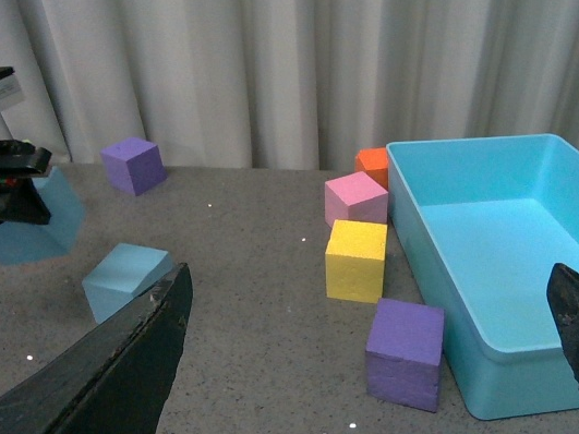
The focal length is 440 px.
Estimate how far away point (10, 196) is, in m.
0.308
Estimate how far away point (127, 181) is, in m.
0.641
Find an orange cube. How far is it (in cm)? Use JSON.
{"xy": [372, 160], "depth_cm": 61.1}
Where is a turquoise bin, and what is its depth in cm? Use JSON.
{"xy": [489, 211], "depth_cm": 60.2}
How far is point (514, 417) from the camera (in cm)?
34.8
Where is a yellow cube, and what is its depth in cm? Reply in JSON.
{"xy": [354, 254], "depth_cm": 42.4}
